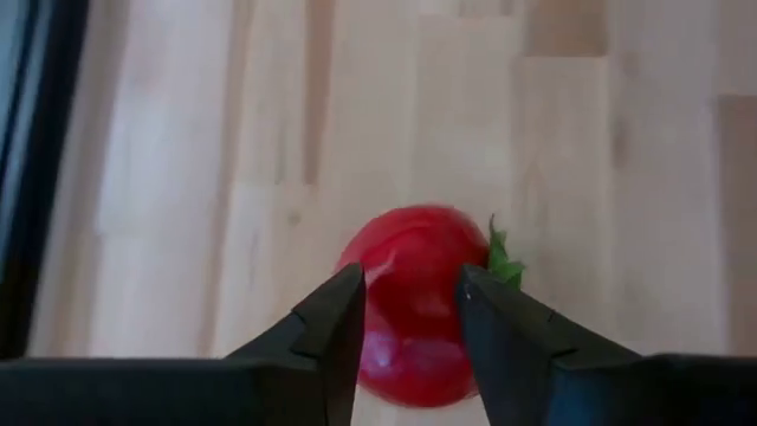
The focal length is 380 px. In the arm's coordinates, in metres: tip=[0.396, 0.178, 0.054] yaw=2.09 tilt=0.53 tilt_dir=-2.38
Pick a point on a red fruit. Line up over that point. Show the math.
Red fruit: at (414, 246)
Where the gripper would land: (416, 283)
Gap right in the picture ≈ -0.001 m
Gap up in the picture ≈ 0.011 m
Picture right, in the arm's axes = (cos(yaw), sin(yaw)) = (cos(2.09), sin(2.09)) = (-0.496, 0.868)
Picture up, in the arm's axes = (-sin(yaw), cos(yaw)) = (-0.868, -0.496)
Move = gap right × picture right + gap up × picture up = -0.001 × (-0.496, 0.868) + 0.011 × (-0.868, -0.496) = (-0.009, -0.006) m
Target = tip + move = (0.396, 0.178) + (-0.009, -0.006) = (0.387, 0.172) m
Distance to move = √((-0.009)² + (-0.006)²) = 0.011 m
Lined up before the move (within 0.02 m)? 0.011 < 0.02, so yes
